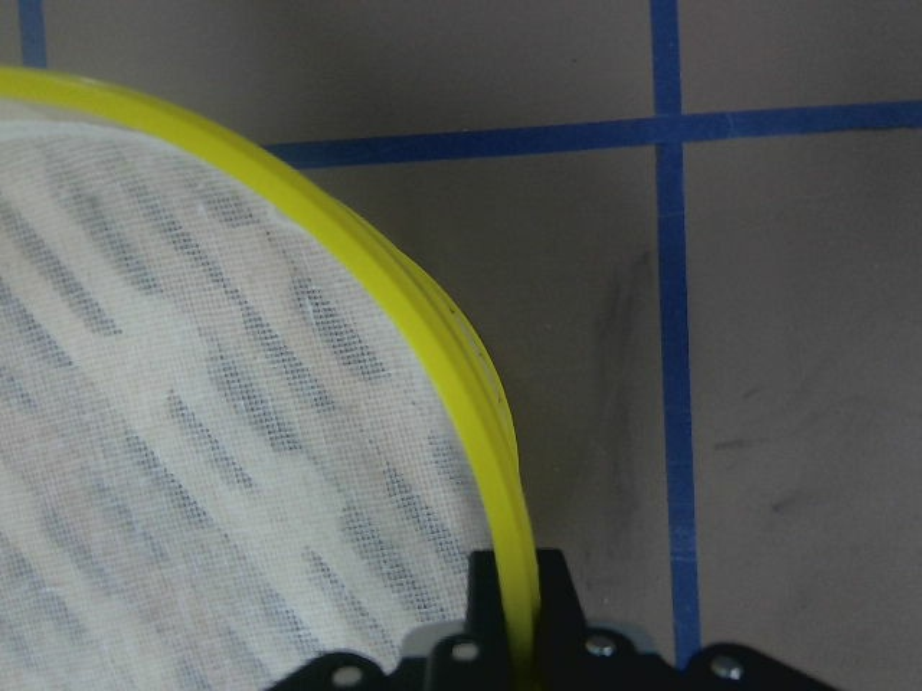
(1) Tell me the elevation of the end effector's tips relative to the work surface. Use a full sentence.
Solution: To bring its tips level with the work surface, the hand must descend 9.6cm.
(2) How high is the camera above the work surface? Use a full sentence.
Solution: The lens's height over the work surface is 25.3cm.
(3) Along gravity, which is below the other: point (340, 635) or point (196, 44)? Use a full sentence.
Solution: Of point (340, 635) and point (196, 44), point (196, 44) is lower.
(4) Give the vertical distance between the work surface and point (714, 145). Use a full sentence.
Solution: Point (714, 145) is 0.0cm above the work surface.
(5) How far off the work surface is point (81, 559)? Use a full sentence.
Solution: Measured up from the work surface, point (81, 559) is at 9.1cm.
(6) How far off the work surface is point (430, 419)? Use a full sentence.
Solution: Point (430, 419) is 9.7cm above the work surface.
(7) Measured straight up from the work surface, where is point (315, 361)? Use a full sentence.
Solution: Measured up from the work surface, point (315, 361) is at 9.4cm.
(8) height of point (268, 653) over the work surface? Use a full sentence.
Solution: Point (268, 653) is 9.4cm above the work surface.
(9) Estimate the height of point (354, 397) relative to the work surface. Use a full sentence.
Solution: Point (354, 397) is 9.4cm above the work surface.
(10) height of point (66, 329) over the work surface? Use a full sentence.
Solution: Relative to the work surface, the height of point (66, 329) is 9.3cm.
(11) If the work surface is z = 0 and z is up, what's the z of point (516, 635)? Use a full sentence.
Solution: Relative to the work surface, the height of point (516, 635) is 12.7cm.
